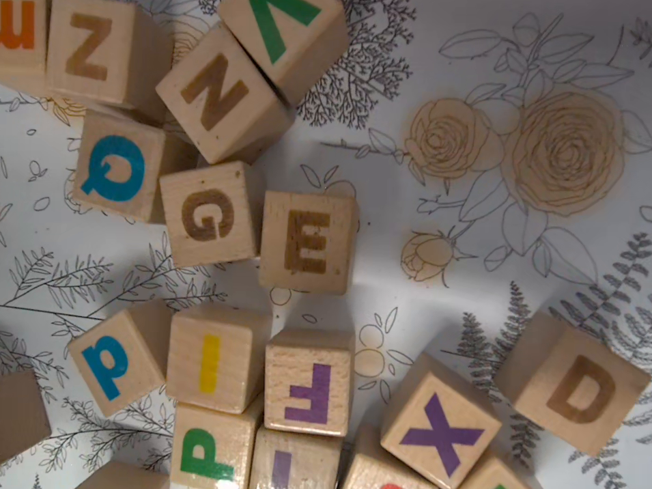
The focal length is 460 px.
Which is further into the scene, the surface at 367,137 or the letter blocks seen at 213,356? surface at 367,137
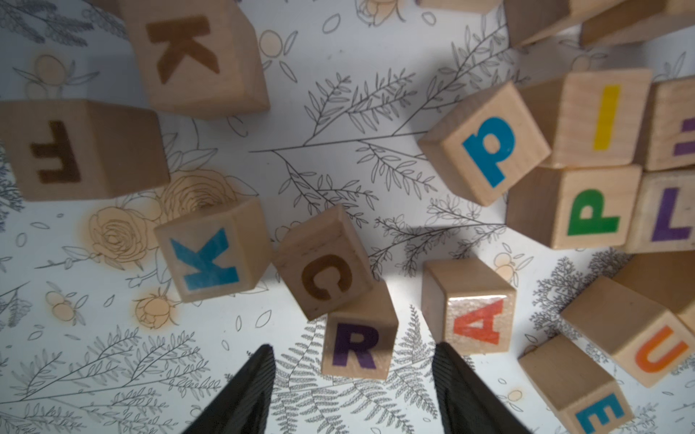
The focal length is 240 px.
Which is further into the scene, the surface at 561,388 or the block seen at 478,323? surface at 561,388
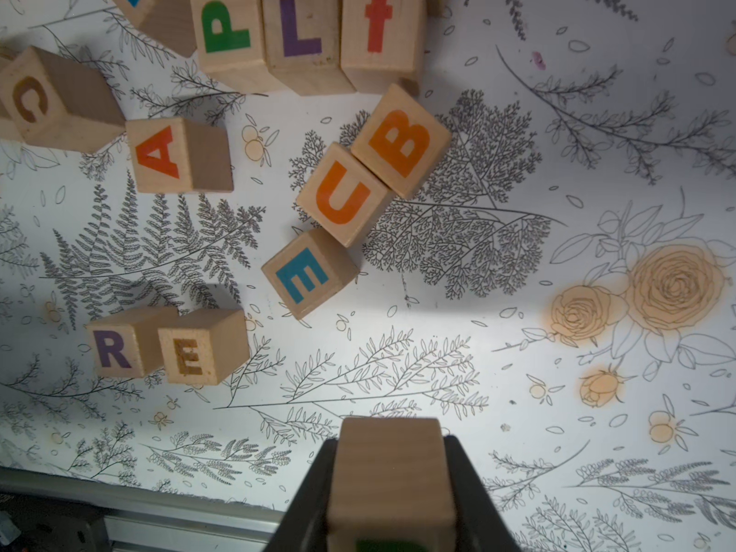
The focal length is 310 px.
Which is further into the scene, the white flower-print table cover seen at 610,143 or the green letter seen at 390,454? white flower-print table cover
